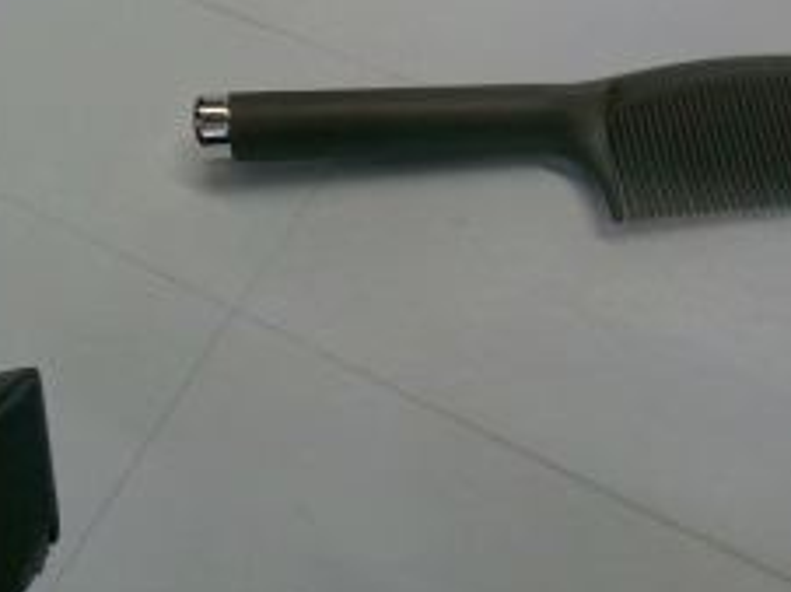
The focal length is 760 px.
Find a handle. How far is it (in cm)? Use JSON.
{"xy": [456, 120], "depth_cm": 21.1}
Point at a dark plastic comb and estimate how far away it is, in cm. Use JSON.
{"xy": [747, 134], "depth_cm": 21.5}
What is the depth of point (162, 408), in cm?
19.7
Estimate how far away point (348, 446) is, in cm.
19.1
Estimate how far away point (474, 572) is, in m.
0.18
